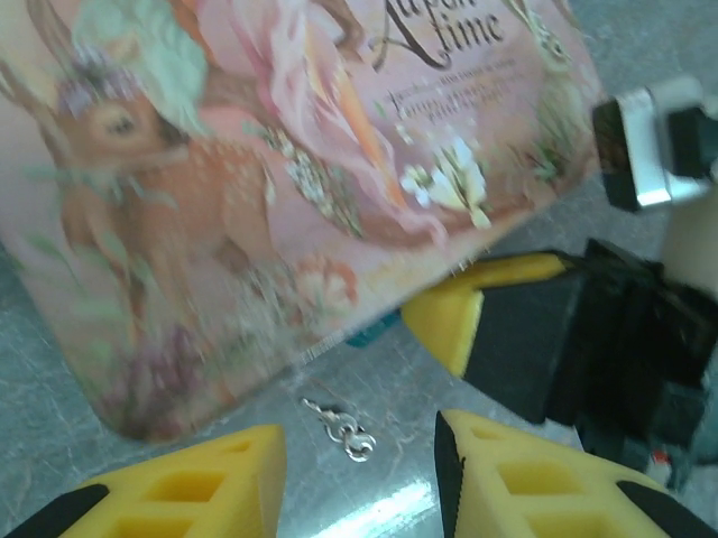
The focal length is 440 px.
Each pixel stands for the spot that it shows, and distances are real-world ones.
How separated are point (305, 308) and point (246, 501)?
59 millimetres

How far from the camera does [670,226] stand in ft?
0.505

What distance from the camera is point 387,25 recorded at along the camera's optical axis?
0.146 metres

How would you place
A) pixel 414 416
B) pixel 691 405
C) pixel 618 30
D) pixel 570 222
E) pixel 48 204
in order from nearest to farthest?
pixel 48 204 → pixel 691 405 → pixel 414 416 → pixel 570 222 → pixel 618 30

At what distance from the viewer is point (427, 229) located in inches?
5.63

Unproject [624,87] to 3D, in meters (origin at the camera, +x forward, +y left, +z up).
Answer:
(0.391, -0.242, 0.163)

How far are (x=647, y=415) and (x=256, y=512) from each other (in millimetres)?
120

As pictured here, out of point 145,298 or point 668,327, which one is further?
point 668,327

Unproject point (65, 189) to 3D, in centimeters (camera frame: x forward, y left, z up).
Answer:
(10.0, 6.6, 1.8)

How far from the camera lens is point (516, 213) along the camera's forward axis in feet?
0.539

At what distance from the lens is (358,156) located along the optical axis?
132 millimetres

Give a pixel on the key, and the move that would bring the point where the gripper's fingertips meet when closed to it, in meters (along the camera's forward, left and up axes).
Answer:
(341,423), offset (0.120, 0.007, -0.040)

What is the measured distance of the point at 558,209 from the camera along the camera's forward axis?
31.9 cm

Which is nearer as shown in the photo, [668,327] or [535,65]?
[668,327]

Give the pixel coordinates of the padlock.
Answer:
(369,332)

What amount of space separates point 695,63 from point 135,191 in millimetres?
592

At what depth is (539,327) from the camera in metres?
0.154

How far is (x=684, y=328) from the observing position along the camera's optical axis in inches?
5.16

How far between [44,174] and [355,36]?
3.80 inches

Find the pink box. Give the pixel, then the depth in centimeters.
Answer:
[281,147], 12.1 centimeters
